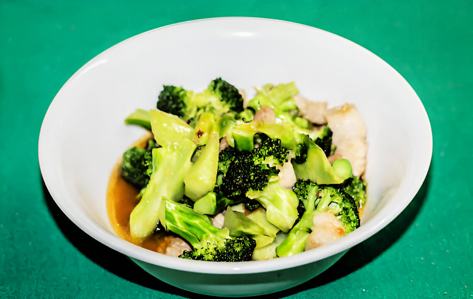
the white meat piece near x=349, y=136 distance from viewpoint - 33.7 cm
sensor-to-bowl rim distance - 25.3 cm
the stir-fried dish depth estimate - 29.4 cm
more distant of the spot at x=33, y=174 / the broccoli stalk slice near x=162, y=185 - The spot at x=33, y=174
